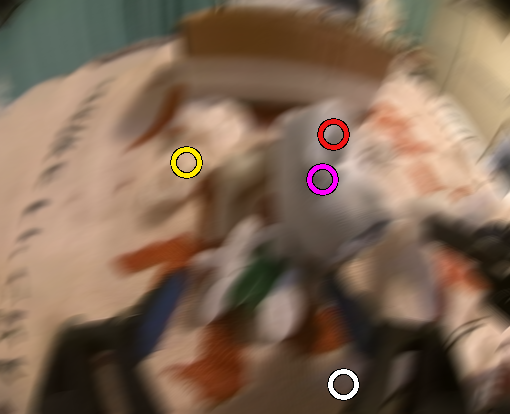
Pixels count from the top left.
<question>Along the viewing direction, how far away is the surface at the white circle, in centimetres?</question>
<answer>8.0 centimeters.</answer>
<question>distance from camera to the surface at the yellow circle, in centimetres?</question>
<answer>13.2 centimeters.</answer>
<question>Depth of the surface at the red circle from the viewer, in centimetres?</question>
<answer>9.0 centimeters.</answer>
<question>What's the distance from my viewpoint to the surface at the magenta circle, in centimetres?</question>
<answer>8.2 centimeters.</answer>
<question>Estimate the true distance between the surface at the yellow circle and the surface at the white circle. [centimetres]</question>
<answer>17.3 centimeters.</answer>
